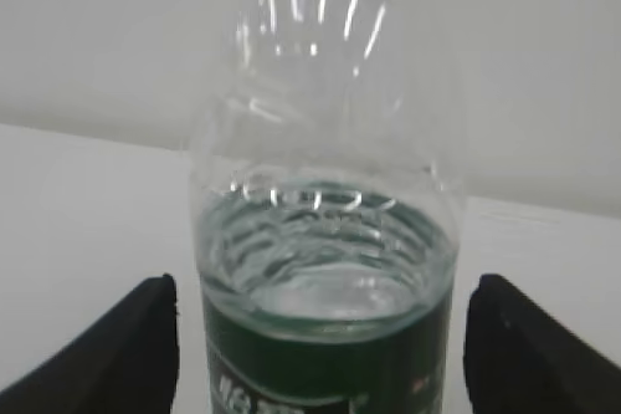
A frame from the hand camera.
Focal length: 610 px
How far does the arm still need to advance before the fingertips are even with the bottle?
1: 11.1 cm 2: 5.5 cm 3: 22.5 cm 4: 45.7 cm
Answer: 3
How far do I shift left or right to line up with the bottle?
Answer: 0.8 cm to the right
